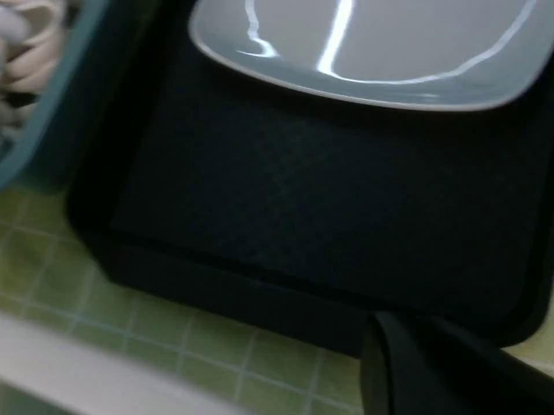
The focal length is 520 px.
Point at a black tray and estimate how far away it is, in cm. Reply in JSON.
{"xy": [294, 209], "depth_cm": 34.1}
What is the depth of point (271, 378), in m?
0.307
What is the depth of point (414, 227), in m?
0.317
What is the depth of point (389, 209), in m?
0.325
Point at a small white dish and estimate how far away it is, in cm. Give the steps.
Location: (445, 55)
Opposite edges: (207, 55), (550, 55)
Size in pixels = 550 - 207 = 343 px
Real size: about 21.9 cm
Depth = focal length * real size / size in pixels = 520 * 21.9 / 343 = 33.2 cm
